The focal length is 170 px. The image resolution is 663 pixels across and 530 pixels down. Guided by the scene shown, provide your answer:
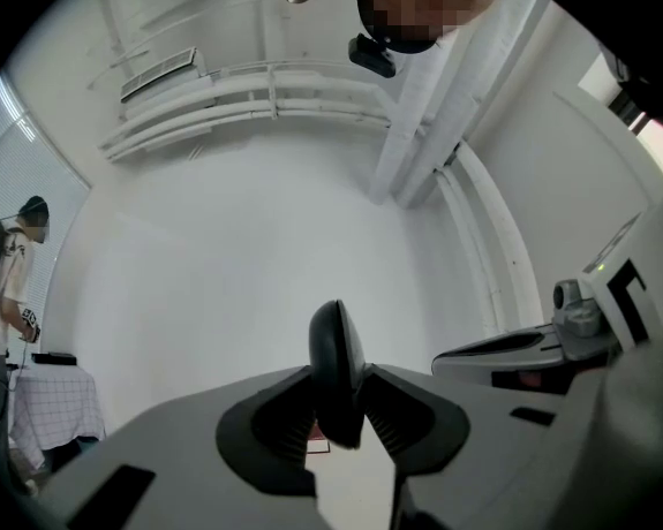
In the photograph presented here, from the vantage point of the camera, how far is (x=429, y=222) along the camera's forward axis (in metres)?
1.12

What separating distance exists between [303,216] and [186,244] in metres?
0.77

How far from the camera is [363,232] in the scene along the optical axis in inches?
40.38

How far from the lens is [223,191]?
1.09 meters

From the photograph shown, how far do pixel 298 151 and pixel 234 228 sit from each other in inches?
34.00

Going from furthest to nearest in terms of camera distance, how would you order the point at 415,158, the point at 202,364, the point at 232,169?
1. the point at 232,169
2. the point at 415,158
3. the point at 202,364

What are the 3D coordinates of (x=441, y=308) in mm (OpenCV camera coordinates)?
(629, 242, 872)

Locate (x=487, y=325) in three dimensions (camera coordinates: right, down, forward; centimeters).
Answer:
(64.8, 24.3, 54.4)

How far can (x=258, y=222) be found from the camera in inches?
39.29

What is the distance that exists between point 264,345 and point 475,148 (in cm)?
156.9

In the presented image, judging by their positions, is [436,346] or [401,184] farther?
[401,184]

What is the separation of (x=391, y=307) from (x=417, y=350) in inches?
10.67

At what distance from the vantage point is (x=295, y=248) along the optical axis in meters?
0.95

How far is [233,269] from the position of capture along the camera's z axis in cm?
87.1

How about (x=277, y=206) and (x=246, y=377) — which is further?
(x=277, y=206)

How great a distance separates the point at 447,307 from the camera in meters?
0.88

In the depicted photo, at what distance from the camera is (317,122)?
1.57 m
